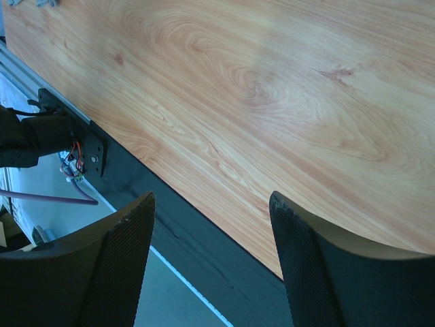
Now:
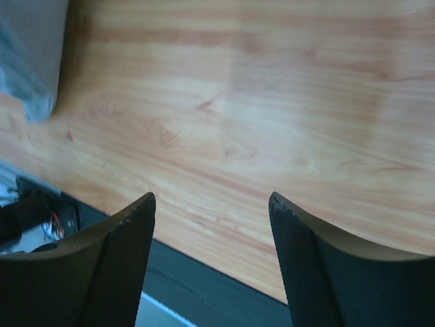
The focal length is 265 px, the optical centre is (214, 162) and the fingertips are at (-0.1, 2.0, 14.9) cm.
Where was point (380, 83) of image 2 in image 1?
out of view
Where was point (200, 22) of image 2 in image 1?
out of view
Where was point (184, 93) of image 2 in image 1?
[313, 49]
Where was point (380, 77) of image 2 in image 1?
out of view
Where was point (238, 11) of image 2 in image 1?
out of view
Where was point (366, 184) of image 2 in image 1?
out of view
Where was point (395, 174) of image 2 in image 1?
out of view
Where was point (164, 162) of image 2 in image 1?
[243, 128]
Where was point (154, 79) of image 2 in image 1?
[273, 17]
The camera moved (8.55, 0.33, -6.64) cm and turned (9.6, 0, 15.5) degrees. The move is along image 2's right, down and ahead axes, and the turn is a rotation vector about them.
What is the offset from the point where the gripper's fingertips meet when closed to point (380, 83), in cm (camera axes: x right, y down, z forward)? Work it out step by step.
Match in image 1: out of view, so can't triangulate
Depth ~ 18.8 cm
Right of the camera ~ 12.0 cm
Down from the camera ~ -5.7 cm
From the fingertips = (right, down, depth) - fingertips = (12.0, -5.7, 18.8) - (-0.1, 2.0, 14.9) = (12.1, -7.7, 3.9) cm
Between the fingers? no
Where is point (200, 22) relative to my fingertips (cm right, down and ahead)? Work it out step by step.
Match in image 1: out of view, so can't triangulate
Depth ~ 24.4 cm
Right of the camera = (x - centre x) * depth / focal length = (200 - 214) * 24.4 / 265 = -1.3 cm
Down from the camera = (y - centre y) * depth / focal length = (22 - 162) * 24.4 / 265 = -12.9 cm
From the fingertips = (right, down, depth) - fingertips = (-1.3, -12.9, 24.4) - (-0.1, 2.0, 14.9) = (-1.2, -14.9, 9.5) cm
Between the fingers? no
